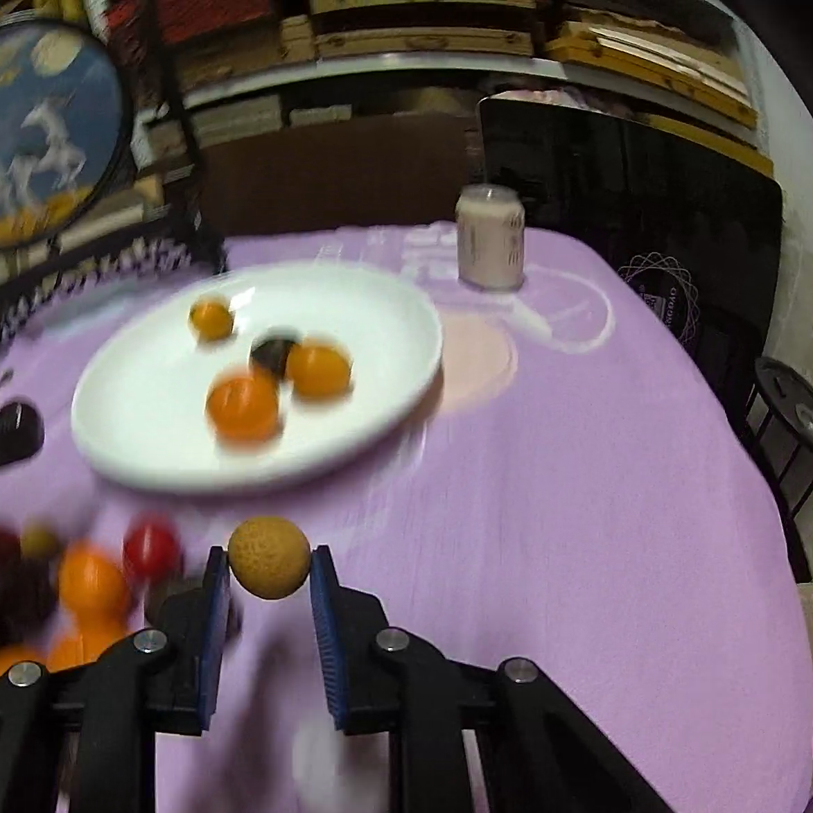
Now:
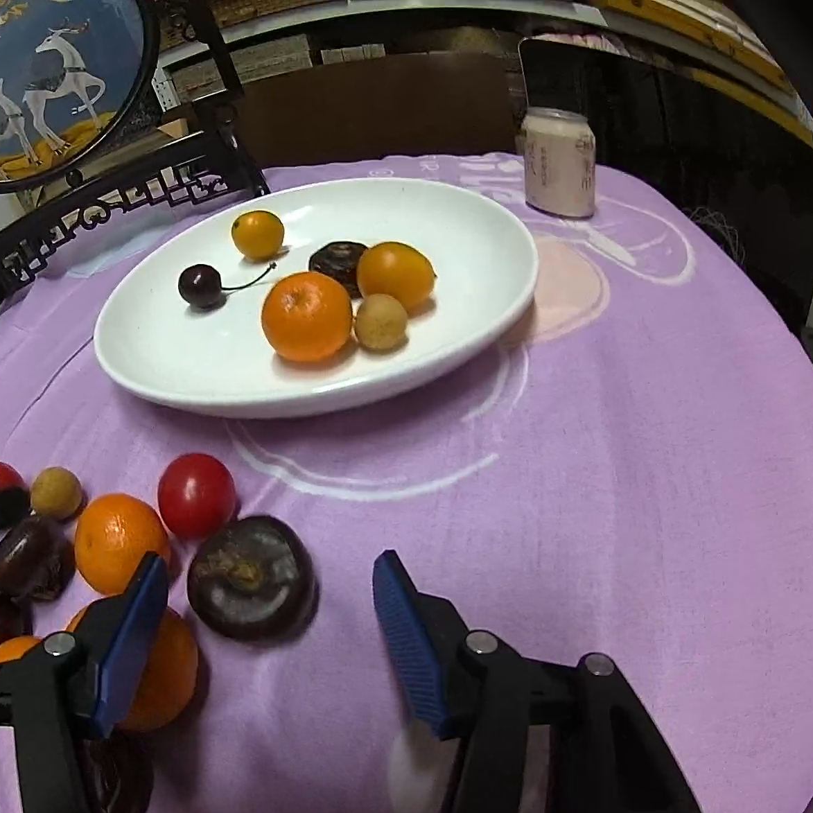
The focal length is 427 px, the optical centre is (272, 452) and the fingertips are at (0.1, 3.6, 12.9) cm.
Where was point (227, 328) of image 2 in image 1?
[182, 406]
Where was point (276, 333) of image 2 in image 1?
[216, 422]
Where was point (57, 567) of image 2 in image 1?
[43, 597]
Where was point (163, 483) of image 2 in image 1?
[125, 539]
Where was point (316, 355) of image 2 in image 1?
[247, 441]
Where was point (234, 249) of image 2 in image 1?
[190, 334]
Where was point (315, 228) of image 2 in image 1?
[262, 312]
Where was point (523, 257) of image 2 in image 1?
[429, 345]
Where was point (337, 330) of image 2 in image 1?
[266, 419]
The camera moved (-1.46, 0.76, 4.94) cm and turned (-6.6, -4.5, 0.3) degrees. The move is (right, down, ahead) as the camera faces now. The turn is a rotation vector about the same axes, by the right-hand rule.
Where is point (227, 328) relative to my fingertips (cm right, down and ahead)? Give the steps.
In image 1: (182, 406)
Lens distortion: too large to triangulate
Depth by eye ≈ 23.7 cm
Right of the camera ≈ -2.6 cm
Down from the camera ≈ -7.1 cm
Offset = (right, down, depth) - fingertips = (-2.6, -7.1, 23.7) - (0.1, 3.6, 12.9) = (-2.7, -10.7, 10.8) cm
Between the fingers? no
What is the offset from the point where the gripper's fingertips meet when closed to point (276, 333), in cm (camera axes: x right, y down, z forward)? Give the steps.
In image 1: (216, 422)
Lens distortion: small
With the camera's turn undone = (216, 422) rotated by (6.6, 4.5, -0.3) degrees = (249, 373)
Shift in y = 373 - 333 = 40 px
Pixels from centre = 373 - 452 = -79 px
Depth = (focal length * move down - pixels from centre * move ahead) / shift = (427 * 0.76 - (-79) * 4.94) / 40 = (324.52 - (-390.26)) / 40 = 714.78 / 40 = 17.9 cm
Right of the camera = (x - centre x) * depth / focal length = (276 - 272) * 17.9 / 427 = 0.2 cm
Down from the camera = (y - centre y) * depth / focal length = (333 - 452) * 17.9 / 427 = -5.0 cm
Offset = (right, down, depth) - fingertips = (0.2, -5.0, 17.9) - (0.1, 3.6, 12.9) = (0.1, -8.6, 5.0) cm
Between the fingers? no
